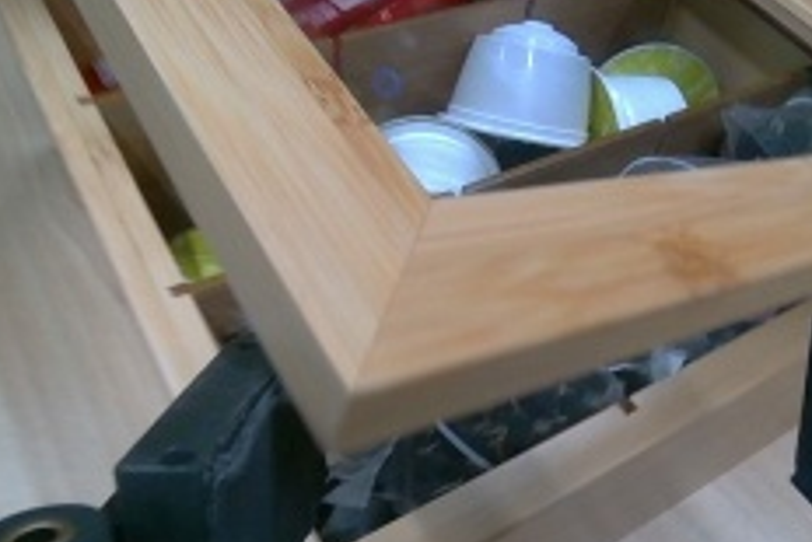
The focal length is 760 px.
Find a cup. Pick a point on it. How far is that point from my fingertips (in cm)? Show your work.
Where the fingertips would meet: pixel (555, 355), depth ~ 11.2 cm
Cup: pixel (519, 99), depth ~ 22.8 cm
Ahead = object depth - fingertip depth = 22.8 - 11.2 = 11.6 cm
Right of the fingertips ~ -0.2 cm
Down from the fingertips ~ -7.0 cm
Distance = sqrt(ahead**2 + right**2 + down**2) = sqrt(11.6**2 + (-0.2)**2 + (-7.0)**2) = 13.5 cm
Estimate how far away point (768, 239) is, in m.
0.127
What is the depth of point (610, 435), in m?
0.154
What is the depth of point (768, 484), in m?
0.237
